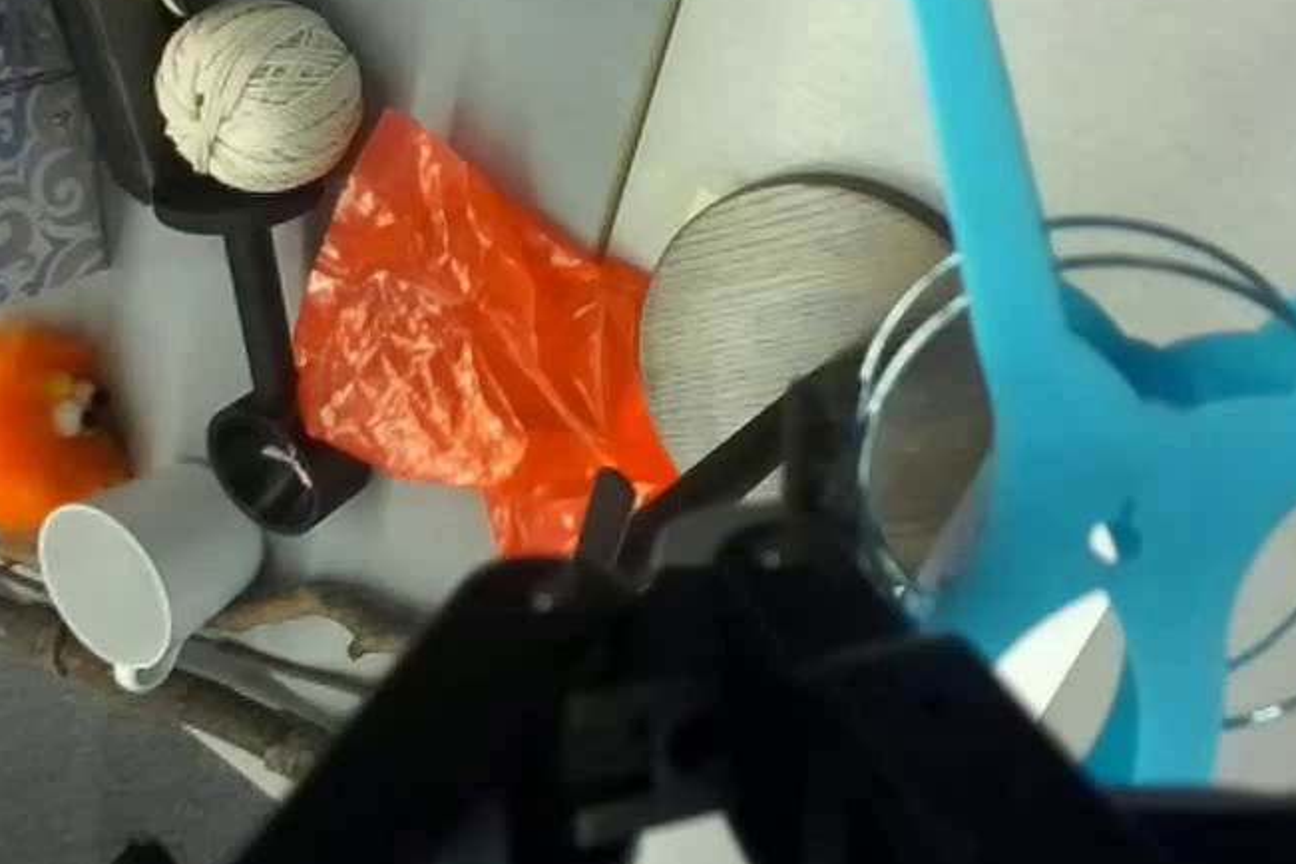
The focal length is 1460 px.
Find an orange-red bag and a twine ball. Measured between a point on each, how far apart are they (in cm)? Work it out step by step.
Orange-red bag: pixel (466, 329), depth ≈ 63.0 cm
Twine ball: pixel (255, 80), depth ≈ 59.0 cm
Difference in the image plane ≈ 12.7 cm
Depth difference = 63.0 − 59.0 = 4.0 cm
Total distance = √(difference in the image plane² + depth difference²) = √(12.7² + 4.0²) = 13.3 cm
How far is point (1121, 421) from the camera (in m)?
0.149
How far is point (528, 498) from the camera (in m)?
0.651
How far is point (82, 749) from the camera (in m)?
2.456
